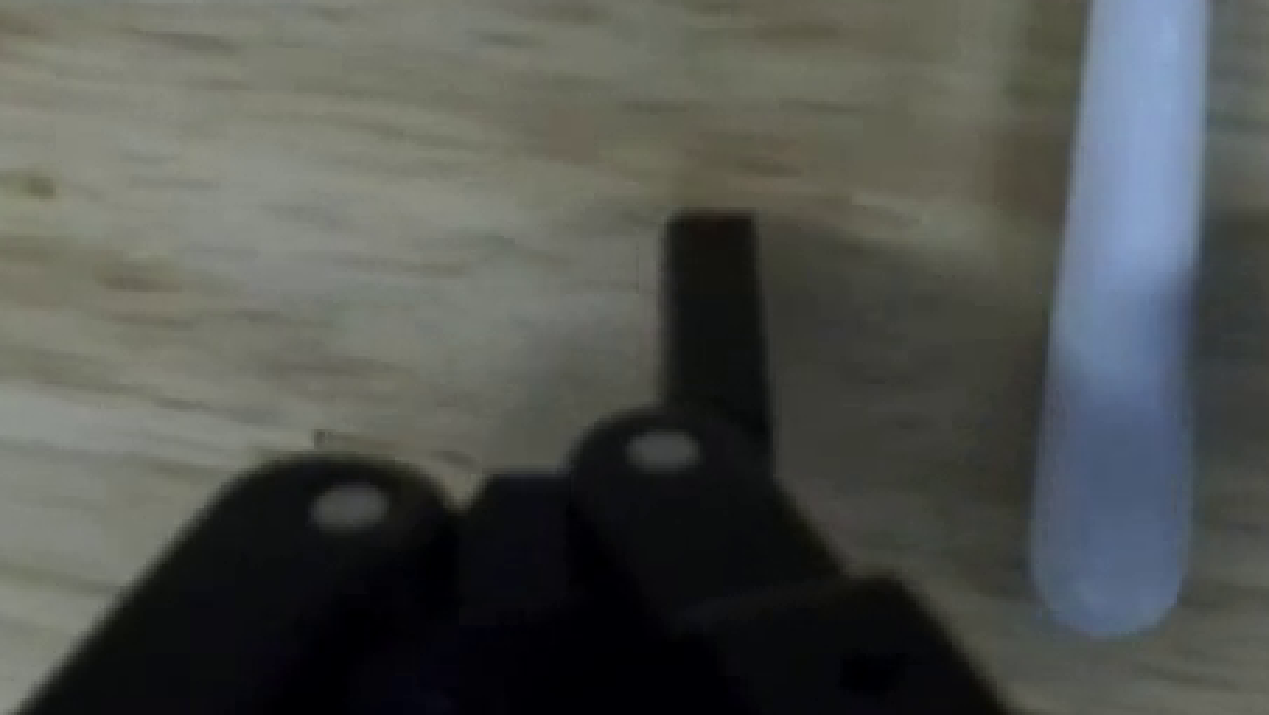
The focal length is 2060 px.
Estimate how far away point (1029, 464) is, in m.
0.176
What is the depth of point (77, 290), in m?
0.173
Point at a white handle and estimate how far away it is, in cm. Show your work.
Position in the image: (1113, 461)
Opposite edges: (1056, 275), (1194, 281)
Size in pixels = √((1194 - 1056)² + (281 - 275)²) = 138 px
Real size ≈ 1.1 cm
Depth = focal length × real size / size in pixels = 2060 × 1.1 / 138 = 16.4 cm
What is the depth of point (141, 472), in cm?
17.8
